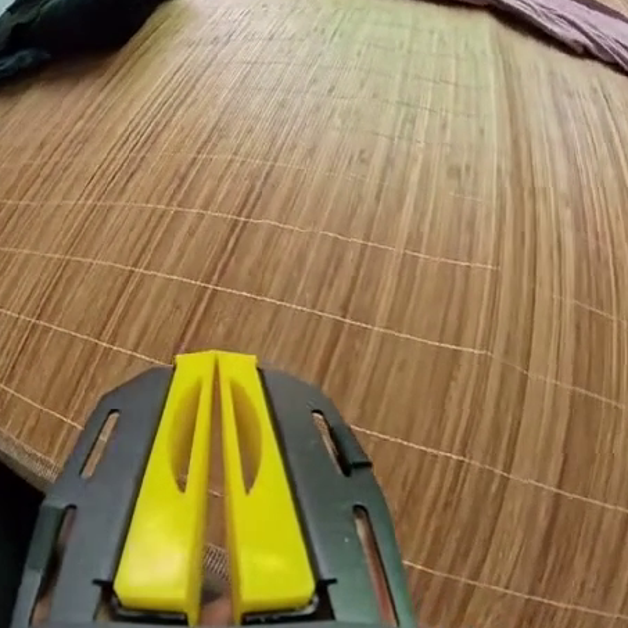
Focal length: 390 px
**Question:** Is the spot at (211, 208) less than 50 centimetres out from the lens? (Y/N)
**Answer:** Y.

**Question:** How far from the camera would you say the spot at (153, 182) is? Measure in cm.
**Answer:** 35.7

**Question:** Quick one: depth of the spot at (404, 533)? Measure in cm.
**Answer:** 21.1

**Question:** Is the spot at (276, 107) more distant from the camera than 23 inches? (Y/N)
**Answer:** N.

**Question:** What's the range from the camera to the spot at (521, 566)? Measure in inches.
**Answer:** 7.8

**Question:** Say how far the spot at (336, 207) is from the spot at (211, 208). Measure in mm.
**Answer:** 109

